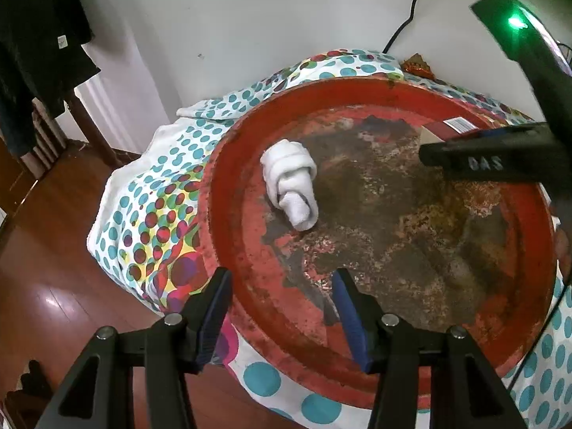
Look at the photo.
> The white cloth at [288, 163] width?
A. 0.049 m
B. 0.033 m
B
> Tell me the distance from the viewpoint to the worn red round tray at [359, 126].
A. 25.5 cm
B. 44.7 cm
A
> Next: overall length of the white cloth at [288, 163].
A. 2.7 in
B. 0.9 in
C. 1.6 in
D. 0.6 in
A
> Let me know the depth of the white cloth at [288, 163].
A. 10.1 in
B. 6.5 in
B
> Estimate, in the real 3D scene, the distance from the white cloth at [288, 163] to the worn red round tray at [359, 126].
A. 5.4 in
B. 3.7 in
A
